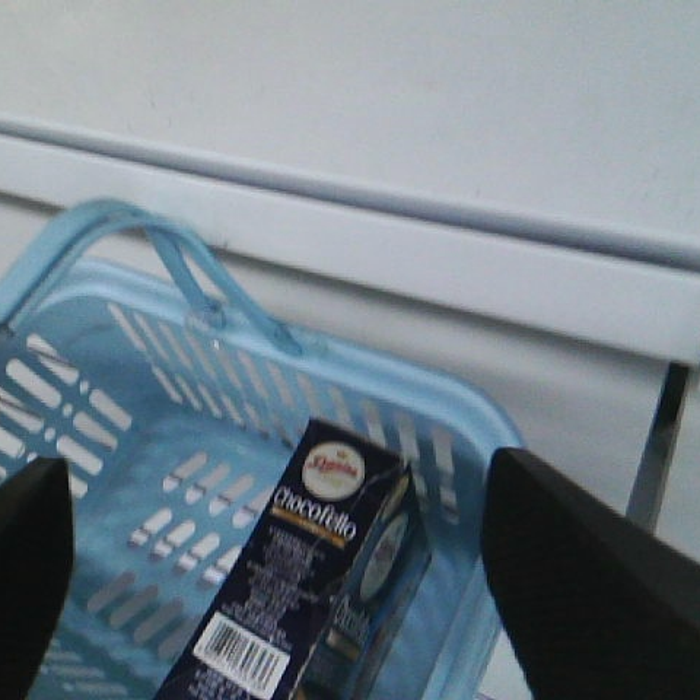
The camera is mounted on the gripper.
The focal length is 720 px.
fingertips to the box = 1.0 cm right, 10.4 cm down, 8.6 cm forward
